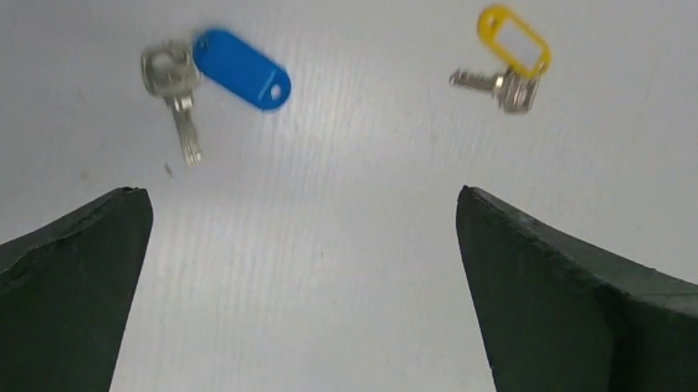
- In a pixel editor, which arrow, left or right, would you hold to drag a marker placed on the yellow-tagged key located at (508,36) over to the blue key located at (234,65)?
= left
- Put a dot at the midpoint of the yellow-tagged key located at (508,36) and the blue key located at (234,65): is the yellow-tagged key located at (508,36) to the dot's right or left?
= right
